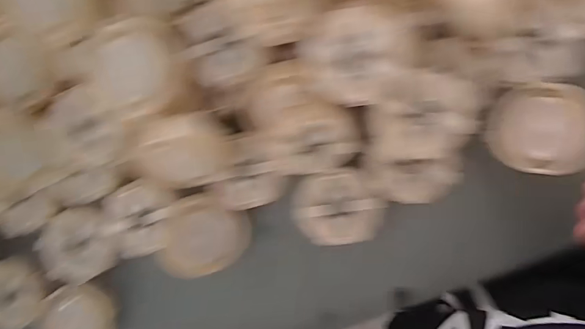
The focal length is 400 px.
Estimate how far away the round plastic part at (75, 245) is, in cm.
32.9
